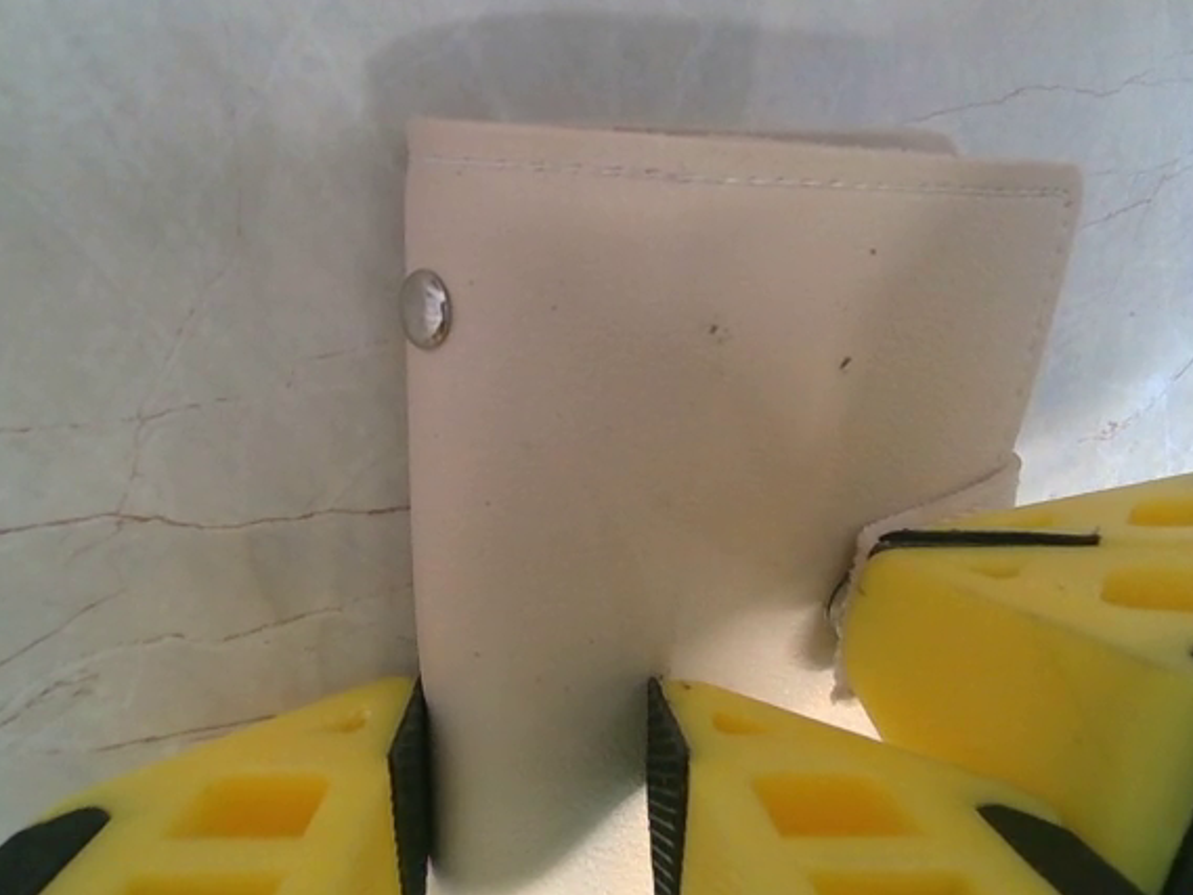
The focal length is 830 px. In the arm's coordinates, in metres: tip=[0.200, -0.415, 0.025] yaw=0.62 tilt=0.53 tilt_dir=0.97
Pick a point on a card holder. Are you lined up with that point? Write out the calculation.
Card holder: at (713, 388)
Going straight down, the gripper lands at: (540, 722)
Offset right in the picture ~ 0.012 m
Offset up in the picture ~ 0.041 m
Picture right, in the arm's axes = (cos(yaw), sin(yaw)) = (cos(0.62), sin(0.62)) = (0.814, 0.581)
Picture up, in the arm's axes = (-sin(yaw), cos(yaw)) = (-0.581, 0.814)
Move = offset right * picture right + offset up * picture up = 0.012 * (0.814, 0.581) + 0.041 * (-0.581, 0.814) = (-0.014, 0.040) m
Goal = tip + move = (0.200, -0.415) + (-0.014, 0.040) = (0.186, -0.375) m
Distance to move = sqrt((-0.014)**2 + 0.040**2) = 0.042 m
Lined up (within 0.02 m)? 0.042 >= 0.02, so no
